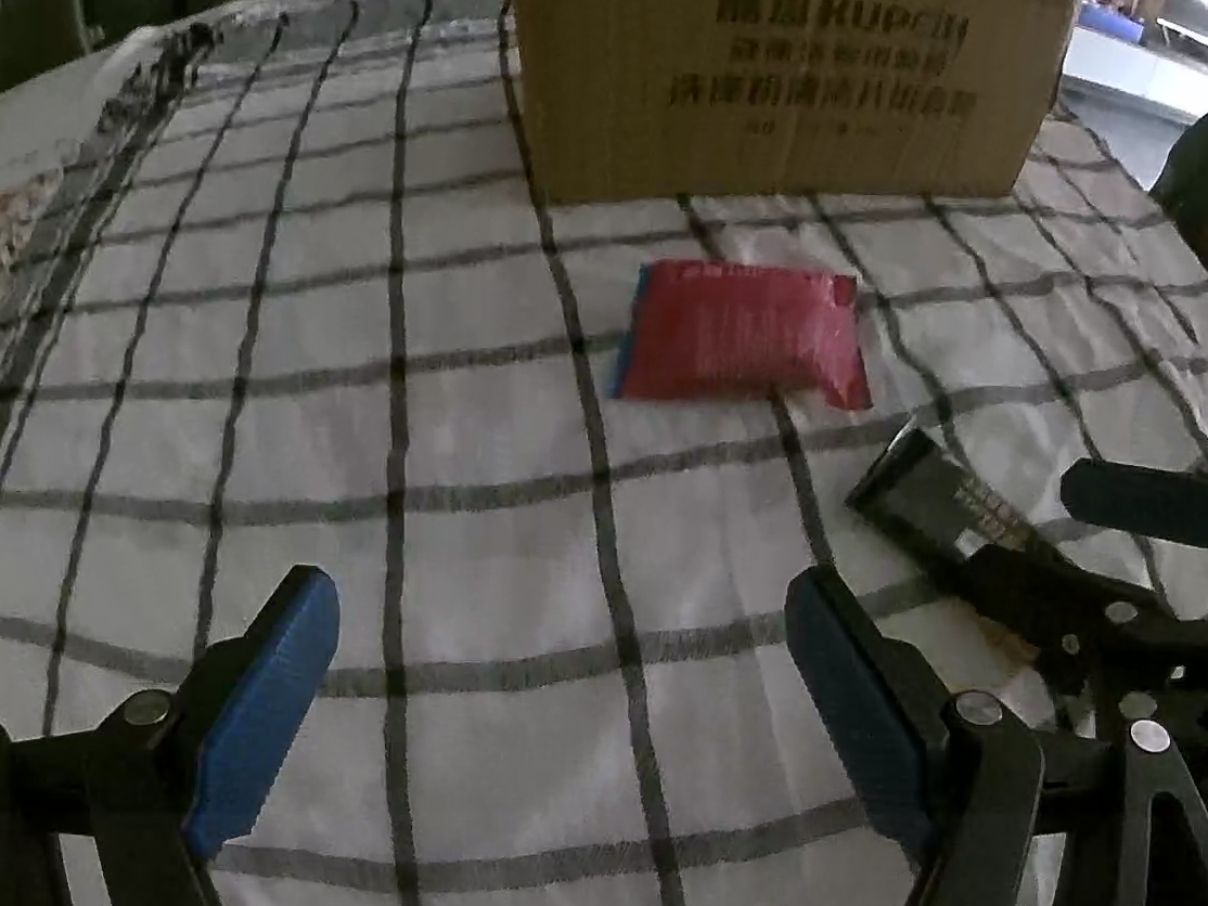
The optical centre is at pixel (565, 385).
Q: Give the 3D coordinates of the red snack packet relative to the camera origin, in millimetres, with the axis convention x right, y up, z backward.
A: [45, 21, -199]
